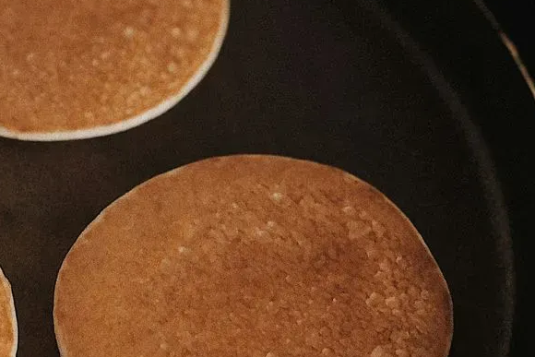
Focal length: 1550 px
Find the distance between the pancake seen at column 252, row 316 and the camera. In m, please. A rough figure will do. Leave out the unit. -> 0.40
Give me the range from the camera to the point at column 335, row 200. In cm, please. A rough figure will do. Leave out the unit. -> 42
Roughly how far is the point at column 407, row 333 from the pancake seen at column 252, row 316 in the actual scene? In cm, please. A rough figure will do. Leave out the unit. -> 4
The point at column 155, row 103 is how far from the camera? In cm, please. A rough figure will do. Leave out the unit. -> 44
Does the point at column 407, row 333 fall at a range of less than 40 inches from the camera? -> yes
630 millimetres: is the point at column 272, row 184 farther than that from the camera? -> no
